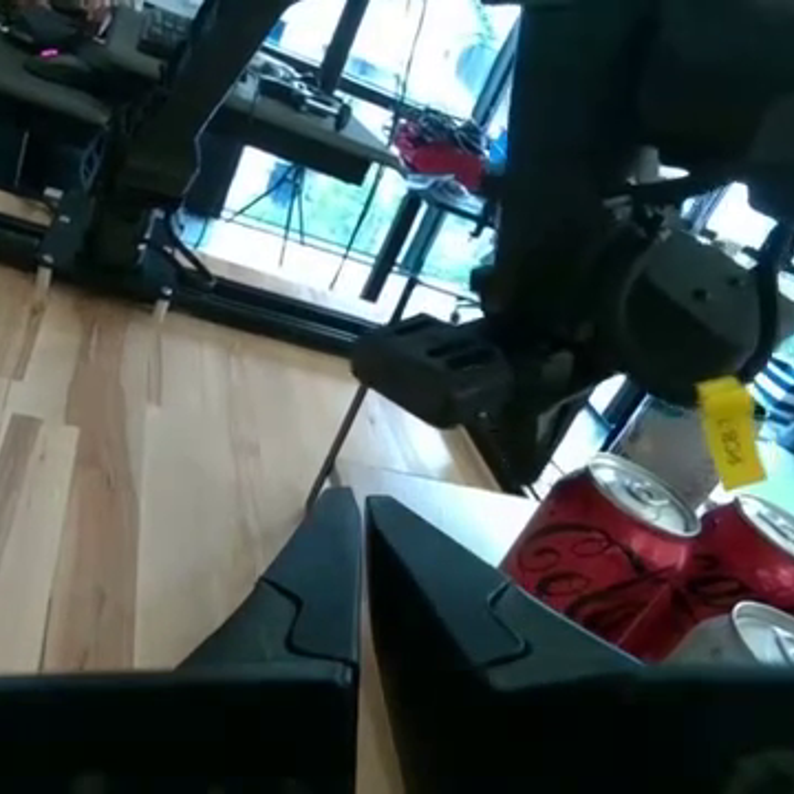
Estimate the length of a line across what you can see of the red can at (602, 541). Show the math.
Real size ~ 6.6 cm
Endpoints: (540, 504), (668, 581)
Apparent size = sqrt((668 - 540)**2 + (581 - 504)**2) = 149 px
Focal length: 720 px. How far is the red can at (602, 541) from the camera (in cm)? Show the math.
Depth = focal length * real size / apparent size = 720 * 6.6 / 149 = 31.9 cm
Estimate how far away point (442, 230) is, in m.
3.569
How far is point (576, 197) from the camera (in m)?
0.251
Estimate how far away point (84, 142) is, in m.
0.963
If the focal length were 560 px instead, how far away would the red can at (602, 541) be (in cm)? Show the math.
Depth = focal length * real size / apparent size = 560 * 6.6 / 149 = 24.8 cm
